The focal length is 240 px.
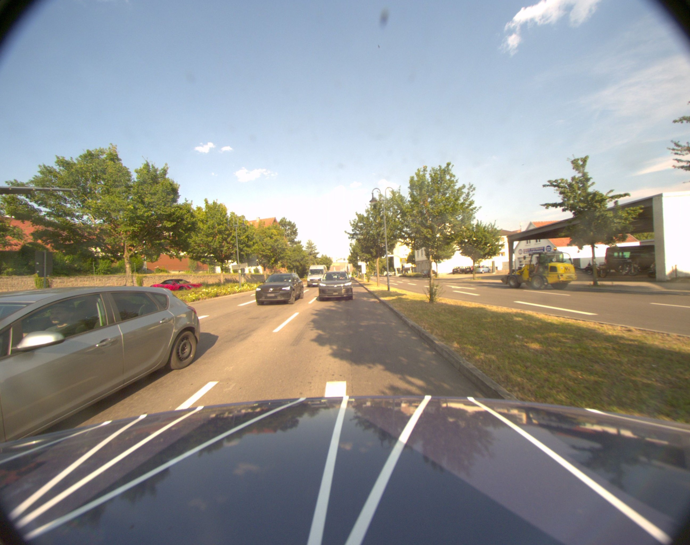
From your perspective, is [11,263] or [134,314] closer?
[134,314]

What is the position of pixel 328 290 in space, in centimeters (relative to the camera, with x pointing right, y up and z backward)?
(-93, -79, -1243)

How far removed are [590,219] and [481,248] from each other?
1376 cm

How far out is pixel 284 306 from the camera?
482 inches

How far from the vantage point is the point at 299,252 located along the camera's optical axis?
141ft

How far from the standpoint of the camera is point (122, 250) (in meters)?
12.6

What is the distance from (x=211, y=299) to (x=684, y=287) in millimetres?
26977

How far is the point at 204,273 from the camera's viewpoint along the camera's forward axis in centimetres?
3497

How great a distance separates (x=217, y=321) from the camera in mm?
8910

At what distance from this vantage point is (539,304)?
10194mm

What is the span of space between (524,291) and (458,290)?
381 cm

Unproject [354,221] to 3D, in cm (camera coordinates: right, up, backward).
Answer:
(70, 453, -2028)

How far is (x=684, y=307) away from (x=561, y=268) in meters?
5.13

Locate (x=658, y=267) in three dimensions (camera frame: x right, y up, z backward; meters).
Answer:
(18.69, 0.46, -14.51)

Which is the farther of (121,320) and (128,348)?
(121,320)

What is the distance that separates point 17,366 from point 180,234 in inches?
546

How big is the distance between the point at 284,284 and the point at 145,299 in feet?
28.1

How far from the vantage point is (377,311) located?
32.3 feet

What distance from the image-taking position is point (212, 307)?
12990mm

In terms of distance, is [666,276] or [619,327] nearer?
[619,327]

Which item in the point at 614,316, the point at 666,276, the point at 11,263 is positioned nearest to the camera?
the point at 614,316

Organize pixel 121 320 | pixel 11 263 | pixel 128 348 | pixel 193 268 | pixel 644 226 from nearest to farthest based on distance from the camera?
pixel 128 348, pixel 121 320, pixel 11 263, pixel 644 226, pixel 193 268

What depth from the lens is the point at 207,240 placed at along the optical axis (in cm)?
2141
